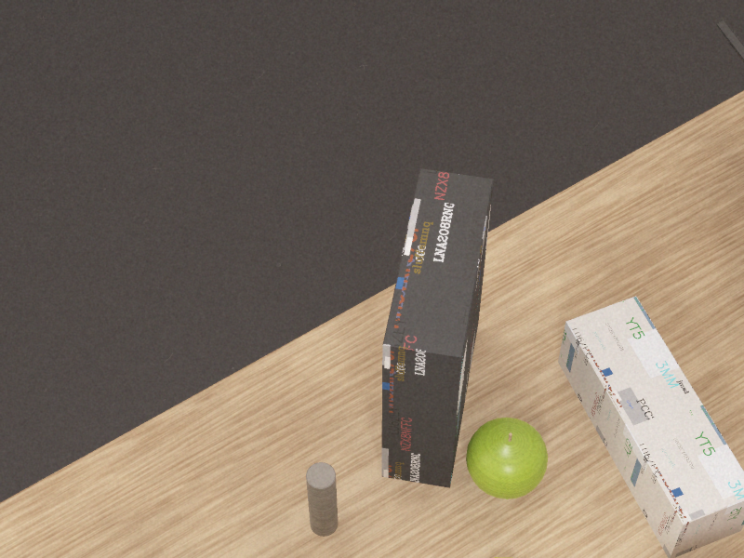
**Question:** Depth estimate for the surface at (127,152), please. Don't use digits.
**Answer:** two hundred thirty-four centimetres

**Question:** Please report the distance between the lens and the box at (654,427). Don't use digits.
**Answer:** one hundred twenty centimetres

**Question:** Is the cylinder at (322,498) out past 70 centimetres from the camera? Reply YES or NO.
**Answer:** YES

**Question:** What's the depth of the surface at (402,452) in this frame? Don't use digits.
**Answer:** one hundred twenty centimetres

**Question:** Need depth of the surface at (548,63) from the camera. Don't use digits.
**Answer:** two hundred forty-four centimetres

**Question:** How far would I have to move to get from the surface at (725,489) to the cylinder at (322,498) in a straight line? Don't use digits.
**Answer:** thirty-two centimetres

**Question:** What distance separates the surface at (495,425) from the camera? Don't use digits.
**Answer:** one hundred twenty-one centimetres

